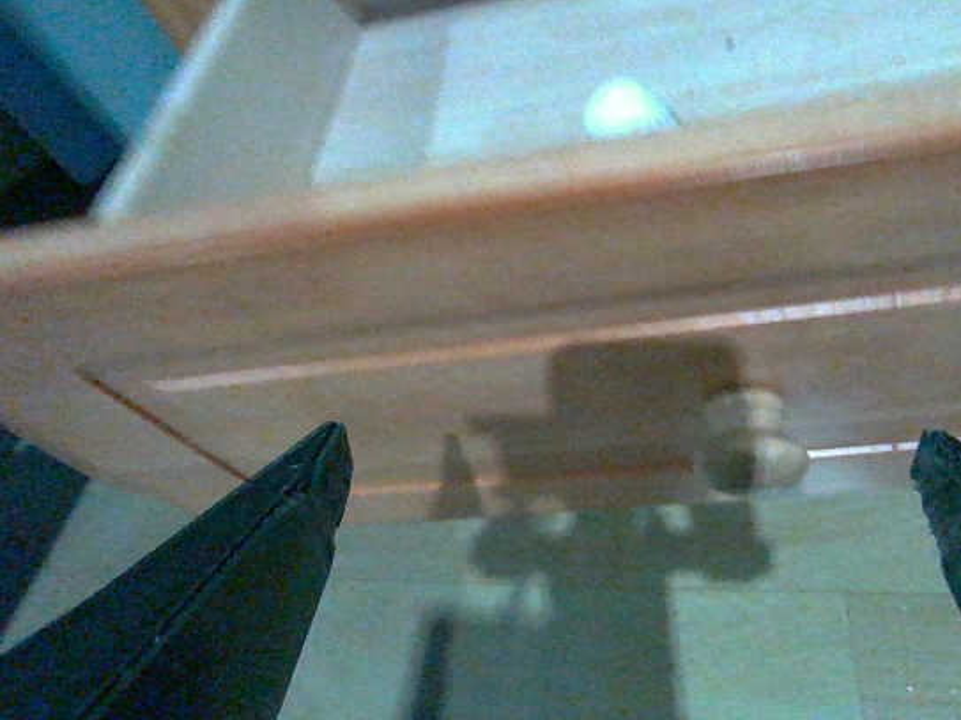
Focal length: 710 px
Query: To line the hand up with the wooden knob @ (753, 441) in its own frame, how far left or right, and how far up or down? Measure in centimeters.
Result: 3.2 centimeters to the right and 3.3 centimeters down
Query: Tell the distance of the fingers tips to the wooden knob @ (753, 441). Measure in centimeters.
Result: About 6.1 centimeters
